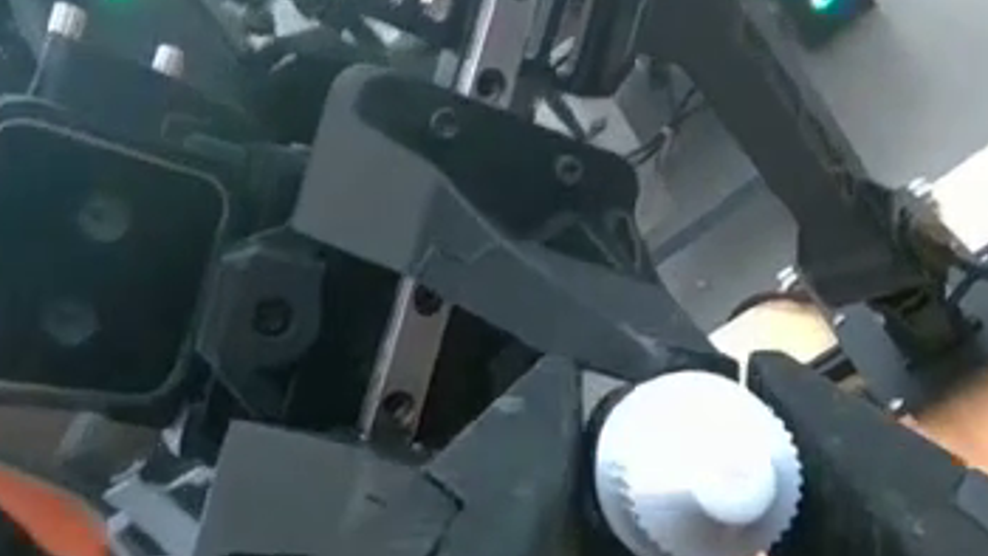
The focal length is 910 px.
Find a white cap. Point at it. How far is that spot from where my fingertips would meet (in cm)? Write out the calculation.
Where the fingertips would meet: pixel (672, 406), depth: about 10.9 cm
White cap: pixel (698, 472), depth: about 7.6 cm
Ahead = object depth - fingertip depth = 7.6 - 10.9 = -3.3 cm
Right of the fingertips: about -0.1 cm
Down from the fingertips: about 0.0 cm
Total distance = sqrt(ahead^2 + right^2 + down^2) = sqrt((-3.3)^2 + (-0.1)^2 + 0.0^2) = 3.3 cm
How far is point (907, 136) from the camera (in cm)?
213.0
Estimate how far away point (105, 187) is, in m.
0.155
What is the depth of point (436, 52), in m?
0.187
